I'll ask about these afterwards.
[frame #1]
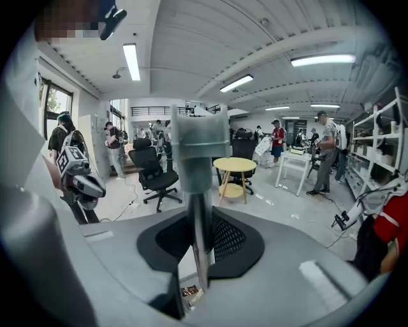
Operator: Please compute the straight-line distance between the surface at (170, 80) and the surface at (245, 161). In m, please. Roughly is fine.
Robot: approximately 3.1 m
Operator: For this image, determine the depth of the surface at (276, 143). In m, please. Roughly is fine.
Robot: approximately 2.5 m
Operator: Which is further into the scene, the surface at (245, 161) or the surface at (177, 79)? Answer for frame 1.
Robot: the surface at (177, 79)
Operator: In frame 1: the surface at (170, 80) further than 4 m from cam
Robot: no
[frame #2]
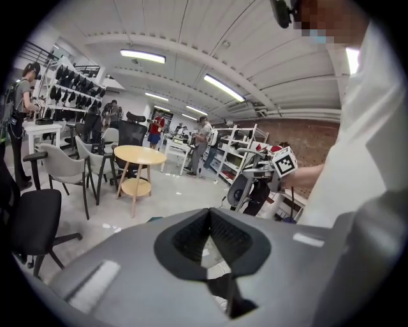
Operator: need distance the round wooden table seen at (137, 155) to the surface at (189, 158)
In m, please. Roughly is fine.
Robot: approximately 3.5 m
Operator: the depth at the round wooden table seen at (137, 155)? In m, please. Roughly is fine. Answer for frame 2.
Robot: approximately 0.9 m
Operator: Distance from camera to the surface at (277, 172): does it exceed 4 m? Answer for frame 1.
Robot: no
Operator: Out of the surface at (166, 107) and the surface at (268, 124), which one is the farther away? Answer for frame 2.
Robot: the surface at (166, 107)
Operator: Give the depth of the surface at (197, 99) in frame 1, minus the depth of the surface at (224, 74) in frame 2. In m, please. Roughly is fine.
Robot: 2.0 m
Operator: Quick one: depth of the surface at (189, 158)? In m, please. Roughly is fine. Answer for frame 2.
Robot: approximately 4.4 m
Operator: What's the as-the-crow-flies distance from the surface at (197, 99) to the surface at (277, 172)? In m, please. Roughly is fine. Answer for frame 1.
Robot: approximately 4.1 m
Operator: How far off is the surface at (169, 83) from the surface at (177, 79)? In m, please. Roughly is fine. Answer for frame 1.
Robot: approximately 0.3 m
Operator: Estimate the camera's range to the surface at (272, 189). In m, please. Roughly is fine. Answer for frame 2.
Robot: approximately 0.3 m
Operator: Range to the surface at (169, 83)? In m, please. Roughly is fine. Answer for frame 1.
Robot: approximately 2.5 m
